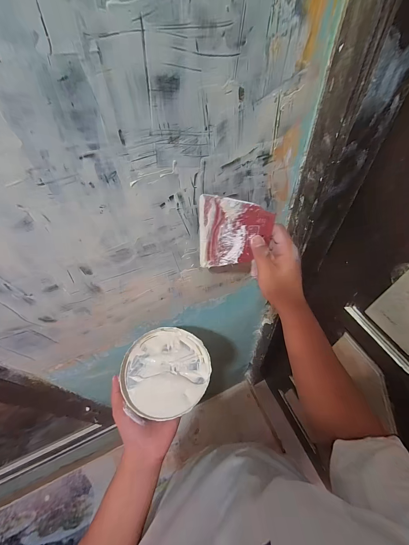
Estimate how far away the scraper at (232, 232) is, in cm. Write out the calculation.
Edges: (235, 199), (235, 271)
Physical size ≈ 10.9 cm
Apparent size = 271 - 199 = 72 px
Focal length ≈ 230 px
Depth = focal length × physical size / apparent size = 230 × 10.9 / 72 = 34.8 cm
